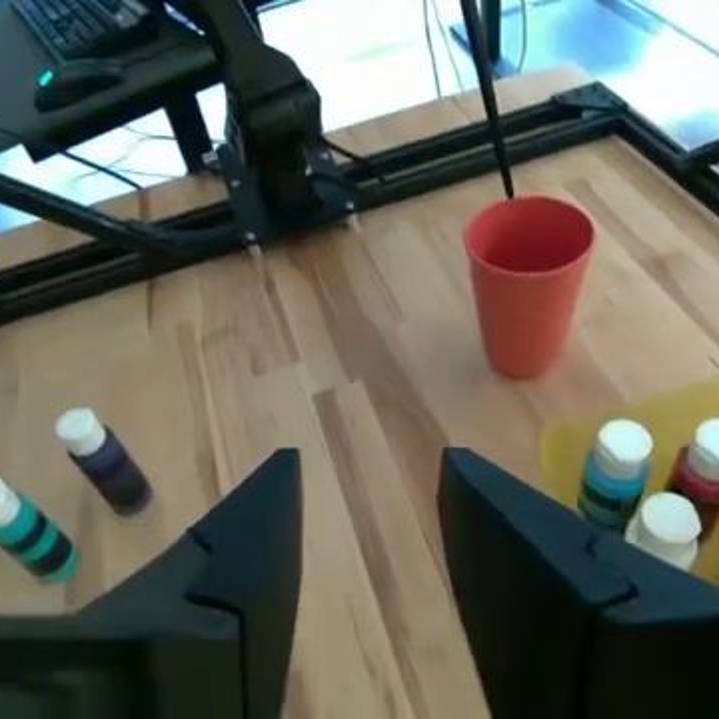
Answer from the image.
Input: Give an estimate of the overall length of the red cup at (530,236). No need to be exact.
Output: 13 cm
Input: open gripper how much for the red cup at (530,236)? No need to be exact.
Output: 7 cm
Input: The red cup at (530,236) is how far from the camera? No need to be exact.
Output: 48 cm
